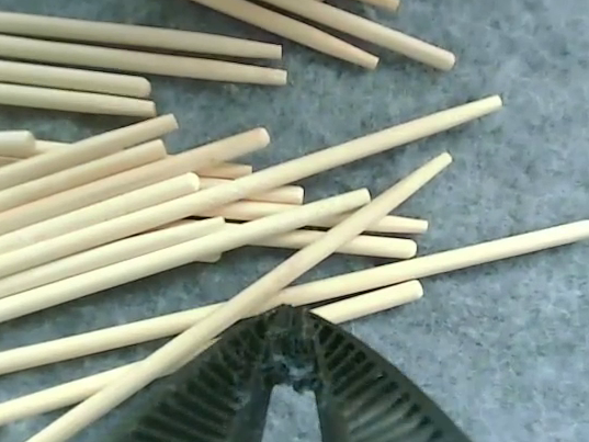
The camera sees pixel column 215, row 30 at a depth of 156 mm.
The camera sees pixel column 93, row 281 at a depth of 132 mm.
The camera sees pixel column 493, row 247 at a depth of 142 mm.
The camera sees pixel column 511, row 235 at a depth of 147 mm.
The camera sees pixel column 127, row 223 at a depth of 133 mm.
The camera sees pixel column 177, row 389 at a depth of 94 mm.
